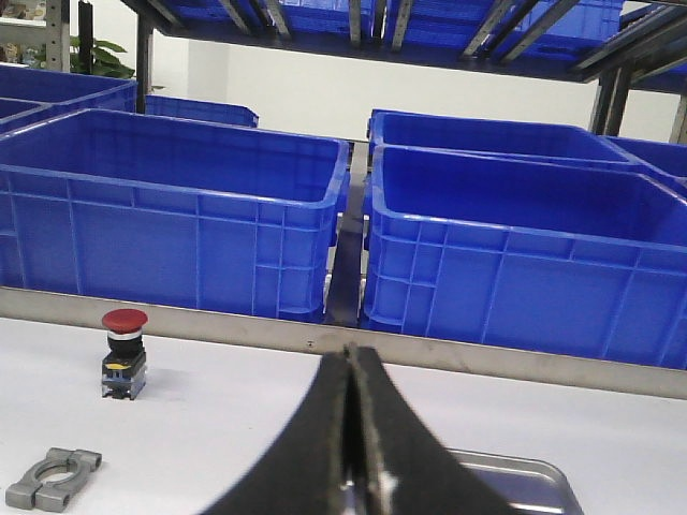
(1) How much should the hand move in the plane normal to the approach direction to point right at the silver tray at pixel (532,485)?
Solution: It's 15.0 cm right and 26.0 cm down in the gripper's frame.
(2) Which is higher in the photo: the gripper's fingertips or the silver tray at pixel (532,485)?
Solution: In the photo, the gripper's fingertips appear higher than the silver tray at pixel (532,485).
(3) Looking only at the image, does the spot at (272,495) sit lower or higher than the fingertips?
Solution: The spot at (272,495) is lower in the image.
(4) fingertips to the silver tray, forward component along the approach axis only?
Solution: The silver tray is 23.7 cm ahead.
